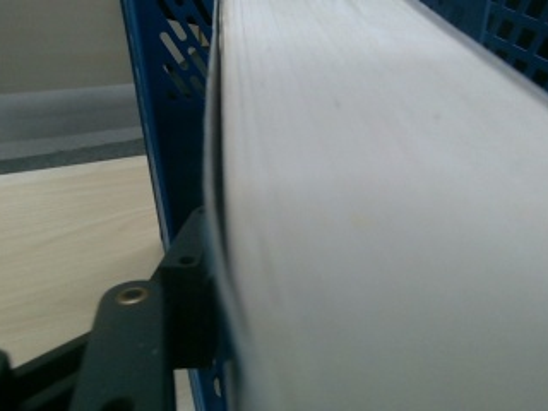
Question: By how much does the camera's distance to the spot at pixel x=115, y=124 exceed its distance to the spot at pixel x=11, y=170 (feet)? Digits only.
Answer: 0.8

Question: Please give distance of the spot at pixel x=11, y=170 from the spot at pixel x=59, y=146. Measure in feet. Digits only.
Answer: 0.7

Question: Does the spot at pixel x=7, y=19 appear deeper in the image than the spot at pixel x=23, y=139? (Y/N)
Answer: N

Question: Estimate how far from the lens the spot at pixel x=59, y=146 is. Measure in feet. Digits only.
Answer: 5.0

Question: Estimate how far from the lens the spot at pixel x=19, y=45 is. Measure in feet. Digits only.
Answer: 4.1

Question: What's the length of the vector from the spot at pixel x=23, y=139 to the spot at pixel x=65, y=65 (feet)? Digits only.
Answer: 1.2

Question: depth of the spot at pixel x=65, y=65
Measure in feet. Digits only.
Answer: 4.4

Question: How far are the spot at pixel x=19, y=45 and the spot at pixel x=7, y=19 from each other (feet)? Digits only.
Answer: 0.3

